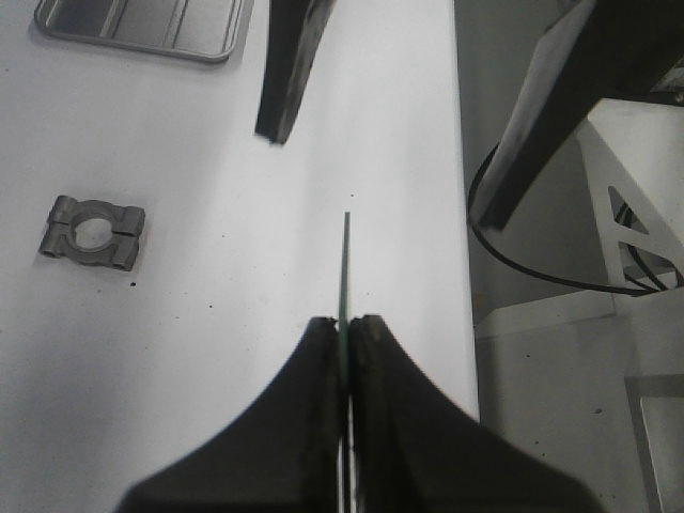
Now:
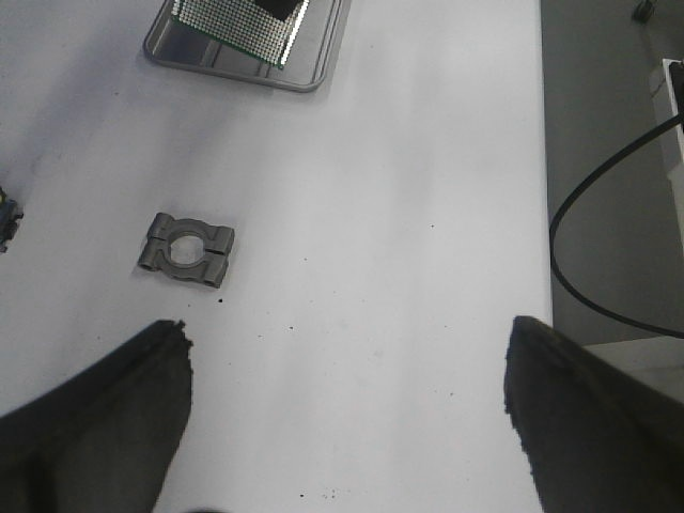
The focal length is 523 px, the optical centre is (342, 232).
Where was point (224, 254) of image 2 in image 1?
[134, 236]
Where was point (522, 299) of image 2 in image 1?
[440, 262]
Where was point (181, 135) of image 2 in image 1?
[81, 112]
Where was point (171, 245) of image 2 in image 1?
[75, 229]
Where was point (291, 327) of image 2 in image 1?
[210, 306]
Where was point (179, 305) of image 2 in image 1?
[87, 291]
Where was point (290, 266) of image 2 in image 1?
[206, 244]
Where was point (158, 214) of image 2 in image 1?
[59, 197]
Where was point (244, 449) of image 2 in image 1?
[165, 433]
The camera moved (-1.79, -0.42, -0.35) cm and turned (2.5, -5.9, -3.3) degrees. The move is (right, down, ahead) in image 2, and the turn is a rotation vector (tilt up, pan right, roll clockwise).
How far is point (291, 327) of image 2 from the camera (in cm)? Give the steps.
Match in image 1: (210, 306)
Lens distortion: small
With the camera's turn undone = (210, 306) rotated by (-2.5, 5.9, 3.3) degrees = (261, 322)
Disparity in x = 261 − 291 = -30 px
Pixels from centre = 261 − 342 = -81 px
Depth = (focal length × move right − pixels from centre × move ahead) ÷ disparity = (523 × (-1.79) − (-81) × (-0.35)) ÷ (-30) = (-936.17 − 28.35) ÷ (-30) = -964.52 ÷ (-30) = 32.2 cm
